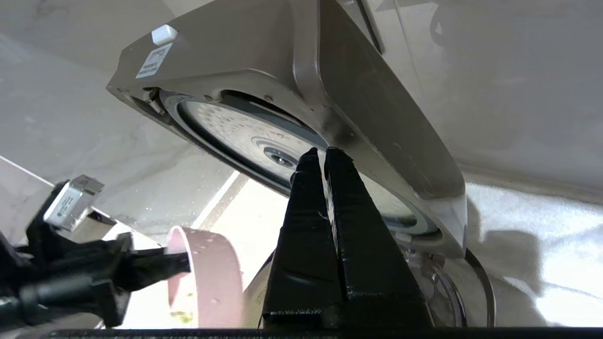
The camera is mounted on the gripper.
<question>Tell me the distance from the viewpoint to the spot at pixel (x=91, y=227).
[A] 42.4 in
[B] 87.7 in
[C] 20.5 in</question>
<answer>A</answer>
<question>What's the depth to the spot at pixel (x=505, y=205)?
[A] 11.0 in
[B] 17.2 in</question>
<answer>B</answer>
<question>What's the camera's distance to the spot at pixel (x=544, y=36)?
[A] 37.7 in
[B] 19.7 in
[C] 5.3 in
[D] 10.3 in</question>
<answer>D</answer>
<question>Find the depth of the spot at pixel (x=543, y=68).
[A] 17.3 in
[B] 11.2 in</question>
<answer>B</answer>
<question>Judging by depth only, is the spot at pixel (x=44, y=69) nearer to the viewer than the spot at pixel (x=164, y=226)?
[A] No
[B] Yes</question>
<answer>B</answer>
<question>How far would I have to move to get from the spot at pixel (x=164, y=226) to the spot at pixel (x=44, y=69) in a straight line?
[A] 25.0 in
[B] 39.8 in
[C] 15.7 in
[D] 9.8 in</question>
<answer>C</answer>
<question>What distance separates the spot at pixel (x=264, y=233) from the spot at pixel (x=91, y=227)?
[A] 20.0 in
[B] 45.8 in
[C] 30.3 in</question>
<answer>C</answer>
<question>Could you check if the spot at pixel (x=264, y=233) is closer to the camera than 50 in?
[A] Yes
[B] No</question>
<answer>A</answer>
